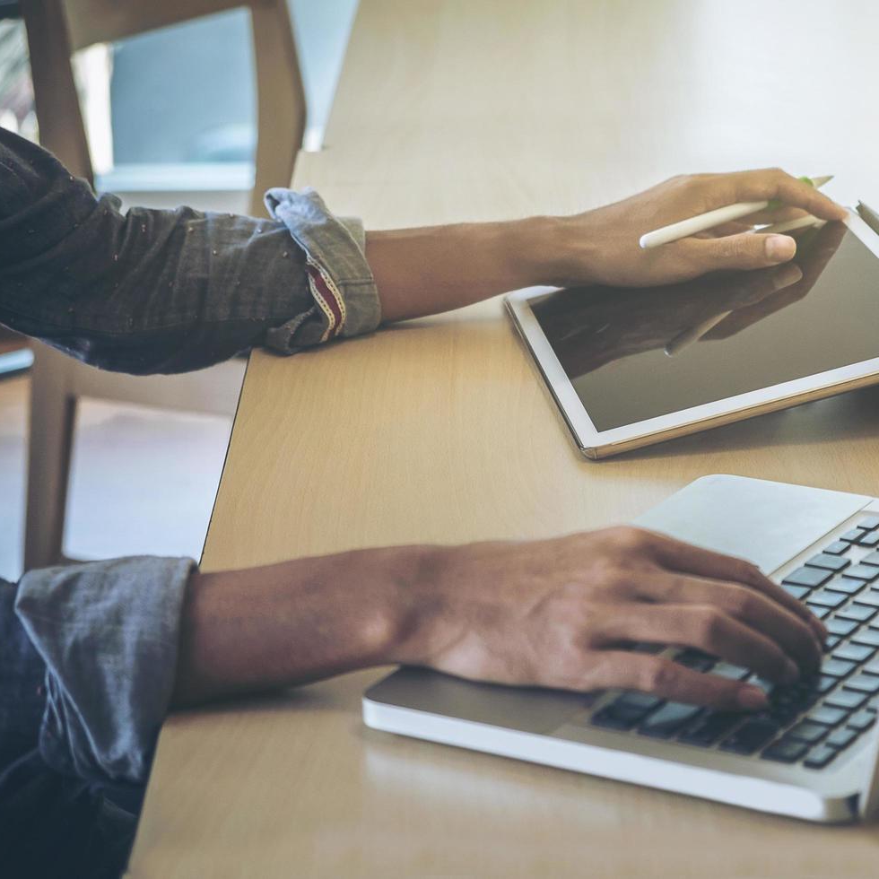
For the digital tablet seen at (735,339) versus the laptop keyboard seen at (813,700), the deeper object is the digital tablet.
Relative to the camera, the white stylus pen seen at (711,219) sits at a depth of 120 cm.
